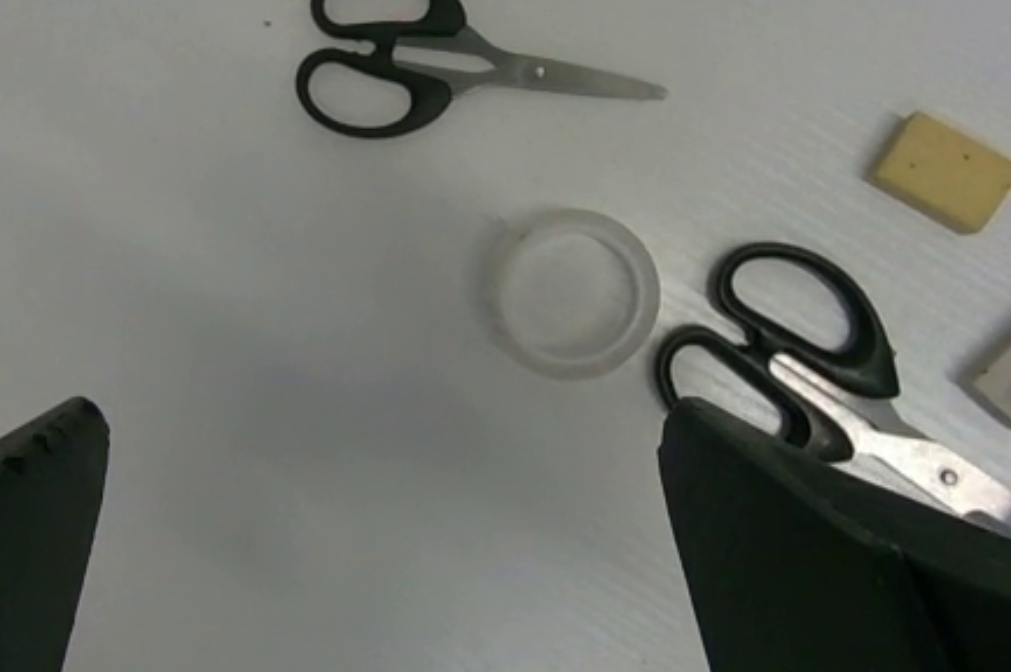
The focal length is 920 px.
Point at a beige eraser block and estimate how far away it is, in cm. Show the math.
Position in the image: (935, 166)
Endpoints: (892, 144), (1000, 204)
Apparent size = √((1000 - 892)² + (204 - 144)²) = 124 px
Actual size ≈ 3.3 cm
Distance = focal length × actual size / apparent size = 920 × 3.3 / 124 = 24.5 cm
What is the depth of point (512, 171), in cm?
28.9
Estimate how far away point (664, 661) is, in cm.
27.3
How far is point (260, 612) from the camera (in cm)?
29.9
